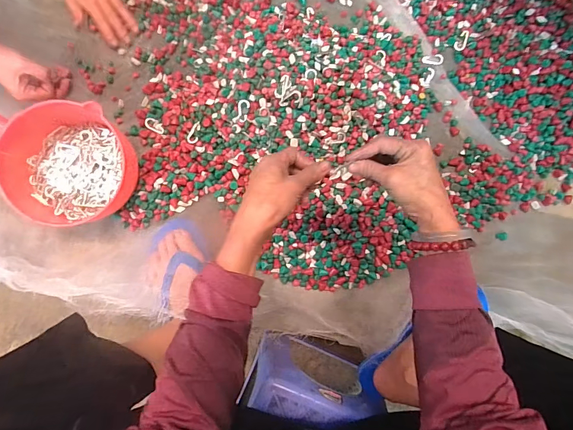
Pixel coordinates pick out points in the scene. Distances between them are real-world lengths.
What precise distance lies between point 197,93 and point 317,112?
0.212m

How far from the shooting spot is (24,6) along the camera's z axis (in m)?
0.629

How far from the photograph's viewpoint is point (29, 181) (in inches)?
22.43

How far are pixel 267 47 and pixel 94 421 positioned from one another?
0.550m

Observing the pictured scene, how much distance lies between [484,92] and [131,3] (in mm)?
659

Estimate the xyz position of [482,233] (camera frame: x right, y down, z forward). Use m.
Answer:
(0.347, 0.033, 0.621)

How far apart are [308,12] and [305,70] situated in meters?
0.147

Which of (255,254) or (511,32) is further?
(511,32)

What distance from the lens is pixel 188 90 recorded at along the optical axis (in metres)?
0.620

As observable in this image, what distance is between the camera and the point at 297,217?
602 mm

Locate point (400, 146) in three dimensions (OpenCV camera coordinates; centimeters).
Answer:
(12.1, -7.3, 37.2)

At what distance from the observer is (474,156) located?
24.76 inches

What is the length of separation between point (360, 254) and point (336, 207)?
8.8cm

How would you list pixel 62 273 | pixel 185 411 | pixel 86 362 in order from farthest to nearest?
pixel 62 273 > pixel 86 362 > pixel 185 411

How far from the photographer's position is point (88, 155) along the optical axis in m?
0.586

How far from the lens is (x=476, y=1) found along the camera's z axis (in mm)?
627

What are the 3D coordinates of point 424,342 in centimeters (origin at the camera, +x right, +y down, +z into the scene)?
(14.3, 13.2, 36.6)

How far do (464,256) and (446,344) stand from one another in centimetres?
8.8

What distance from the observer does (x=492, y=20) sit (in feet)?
2.045

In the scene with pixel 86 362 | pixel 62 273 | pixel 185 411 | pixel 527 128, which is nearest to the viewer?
pixel 185 411

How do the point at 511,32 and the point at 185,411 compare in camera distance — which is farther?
the point at 511,32

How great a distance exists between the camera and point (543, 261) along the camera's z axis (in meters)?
0.622

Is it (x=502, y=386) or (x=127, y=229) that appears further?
(x=127, y=229)
